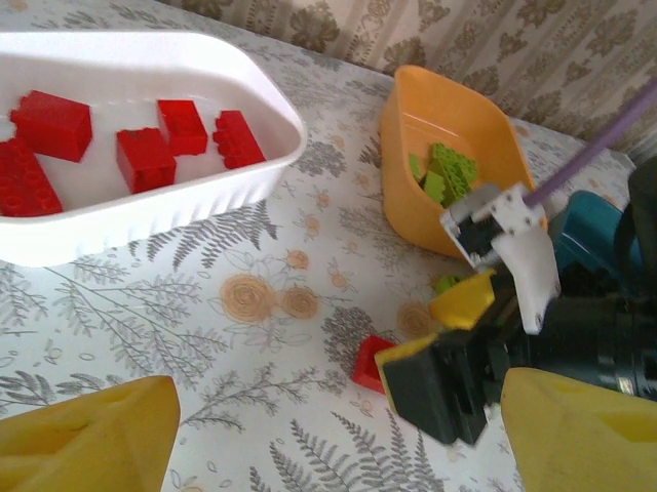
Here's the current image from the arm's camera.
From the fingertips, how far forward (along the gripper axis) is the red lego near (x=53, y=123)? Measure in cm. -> 21.6 cm
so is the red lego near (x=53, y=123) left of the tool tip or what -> yes
